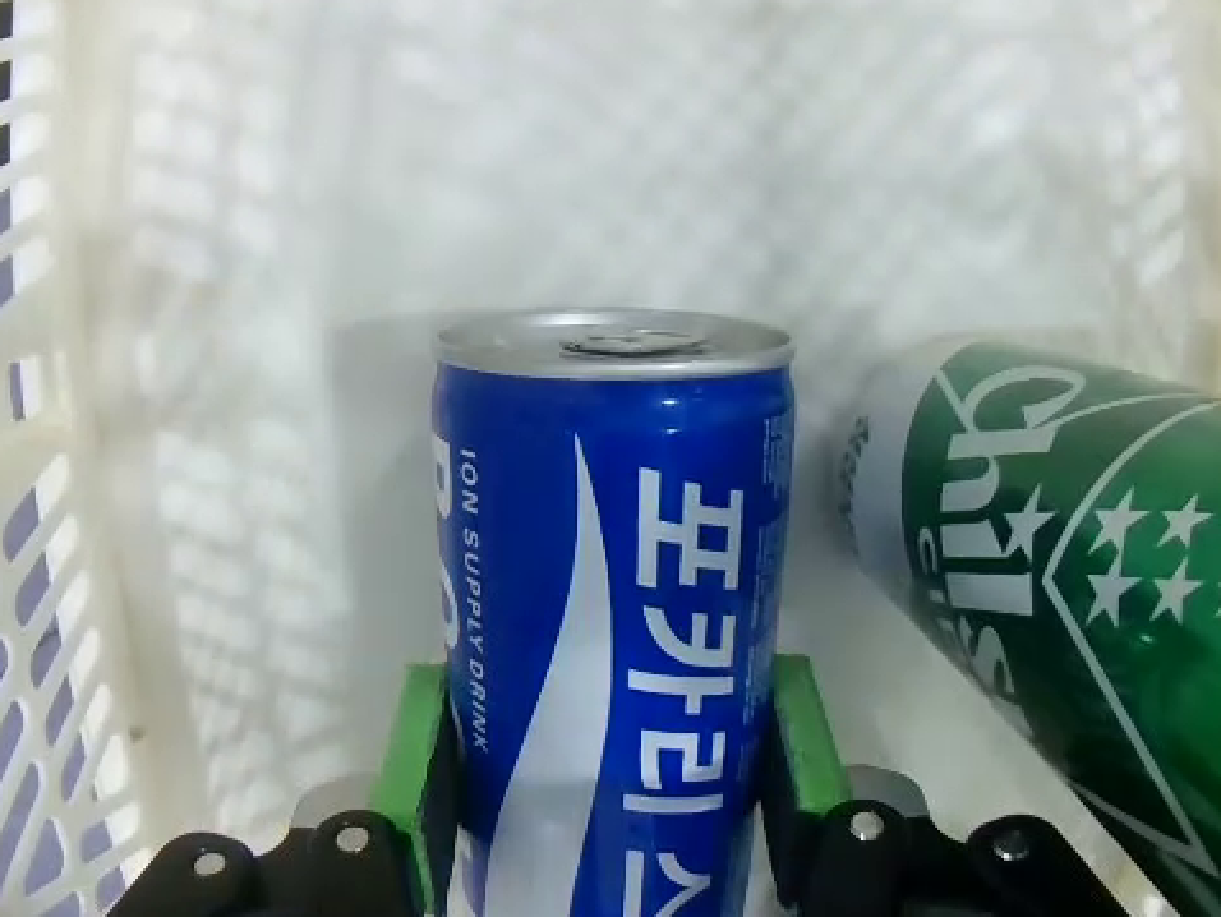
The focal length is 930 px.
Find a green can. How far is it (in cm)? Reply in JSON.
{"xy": [1135, 606], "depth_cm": 7.5}
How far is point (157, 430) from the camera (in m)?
0.166
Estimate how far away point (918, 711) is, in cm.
18.3
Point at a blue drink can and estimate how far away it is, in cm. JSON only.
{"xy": [611, 578], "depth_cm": 11.0}
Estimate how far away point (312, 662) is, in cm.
17.8
